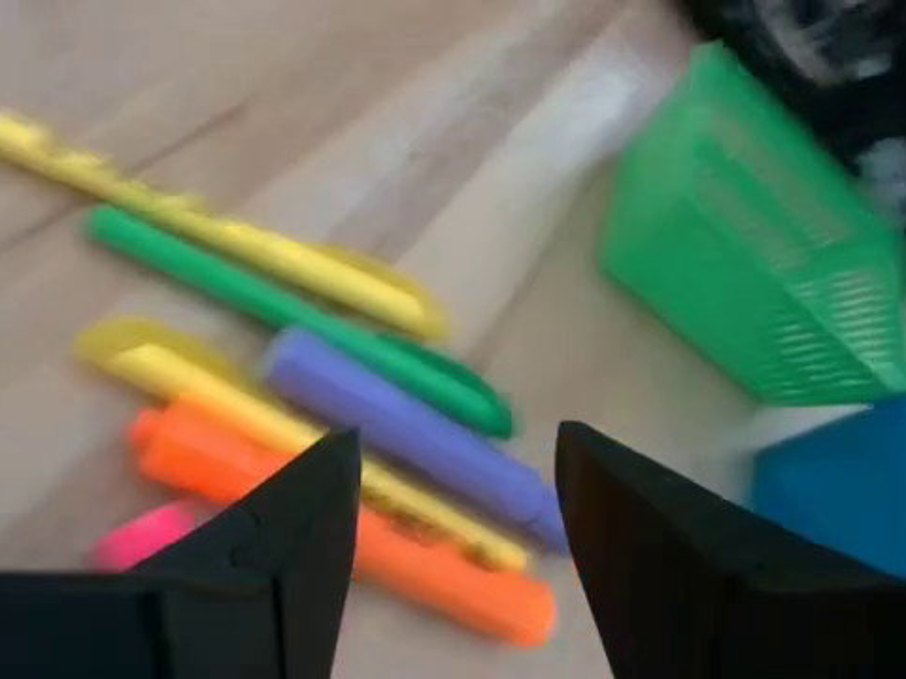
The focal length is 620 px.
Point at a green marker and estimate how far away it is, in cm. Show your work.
Position in the image: (448, 385)
Edge pixels: (95, 211), (512, 419)
Size in the image = sqrt((512 - 95)**2 + (419 - 211)**2) = 466 px
True size ~ 13.5 cm
Distance from the camera = focal length * true size / size in the image = 620 * 13.5 / 466 = 18.0 cm
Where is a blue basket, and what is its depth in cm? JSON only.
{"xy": [874, 483], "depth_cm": 21.7}
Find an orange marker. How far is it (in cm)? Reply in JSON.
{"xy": [199, 459], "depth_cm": 13.9}
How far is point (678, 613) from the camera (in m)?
0.07
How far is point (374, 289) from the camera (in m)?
0.19
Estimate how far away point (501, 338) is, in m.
0.22
